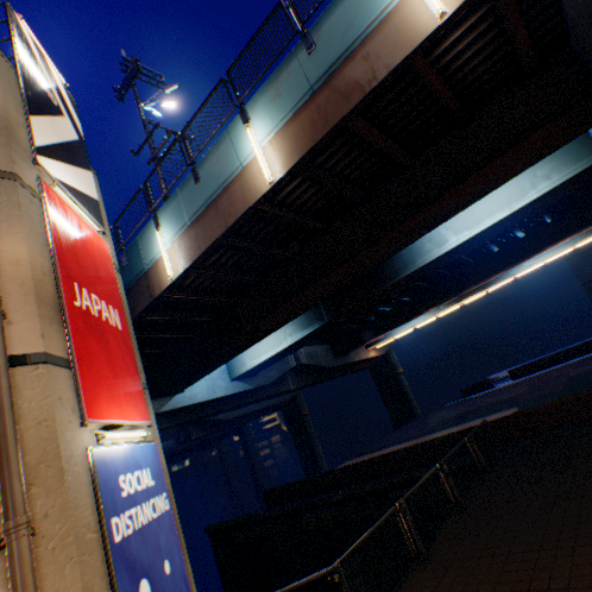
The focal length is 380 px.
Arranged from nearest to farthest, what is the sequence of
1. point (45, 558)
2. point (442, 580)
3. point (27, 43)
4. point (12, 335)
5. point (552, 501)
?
1. point (45, 558)
2. point (12, 335)
3. point (442, 580)
4. point (552, 501)
5. point (27, 43)

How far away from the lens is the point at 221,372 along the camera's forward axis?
24.5m

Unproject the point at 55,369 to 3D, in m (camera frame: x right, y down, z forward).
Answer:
(-3.22, 0.98, 5.48)

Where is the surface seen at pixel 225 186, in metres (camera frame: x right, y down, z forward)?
(-1.95, -3.15, 10.94)

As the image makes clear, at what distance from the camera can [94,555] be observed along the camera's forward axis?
4932 mm

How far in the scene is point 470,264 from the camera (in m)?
25.1

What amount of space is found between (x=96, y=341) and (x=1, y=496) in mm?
2972

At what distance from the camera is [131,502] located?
20.2 feet

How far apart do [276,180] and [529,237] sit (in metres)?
20.2

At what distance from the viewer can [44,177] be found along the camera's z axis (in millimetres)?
7275

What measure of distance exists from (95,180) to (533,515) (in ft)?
43.0

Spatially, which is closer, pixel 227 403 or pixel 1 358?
pixel 1 358

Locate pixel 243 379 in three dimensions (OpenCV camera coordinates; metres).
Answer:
(-3.29, 5.40, 25.33)

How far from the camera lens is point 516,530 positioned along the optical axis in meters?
7.53

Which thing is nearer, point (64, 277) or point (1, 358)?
point (1, 358)

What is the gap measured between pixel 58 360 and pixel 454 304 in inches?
1211

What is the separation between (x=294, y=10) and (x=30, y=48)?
595 cm

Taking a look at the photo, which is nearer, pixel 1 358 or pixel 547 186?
pixel 1 358

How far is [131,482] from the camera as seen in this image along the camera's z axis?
6.38 m

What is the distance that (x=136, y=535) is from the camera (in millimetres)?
5944

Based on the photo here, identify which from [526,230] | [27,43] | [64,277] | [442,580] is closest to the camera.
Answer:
[64,277]

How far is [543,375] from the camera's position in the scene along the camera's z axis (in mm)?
27778

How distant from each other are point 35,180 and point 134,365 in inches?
154
